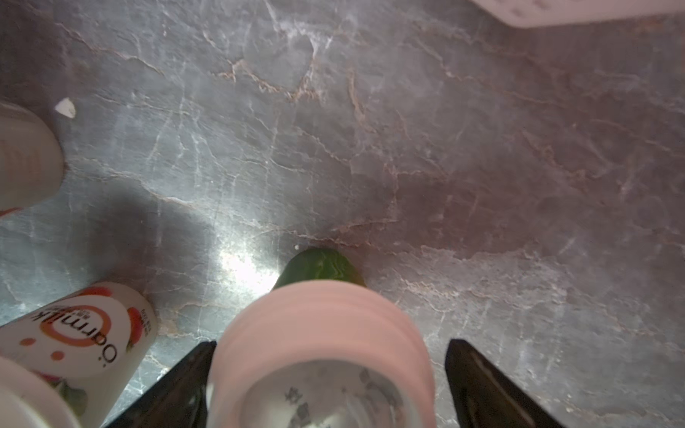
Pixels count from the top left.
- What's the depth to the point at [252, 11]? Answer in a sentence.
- It's about 4.5 inches away.
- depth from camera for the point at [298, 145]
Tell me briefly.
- 5.1 inches.
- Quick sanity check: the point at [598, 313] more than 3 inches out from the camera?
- Yep
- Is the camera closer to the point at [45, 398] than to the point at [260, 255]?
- Yep
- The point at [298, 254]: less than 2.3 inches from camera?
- Nope
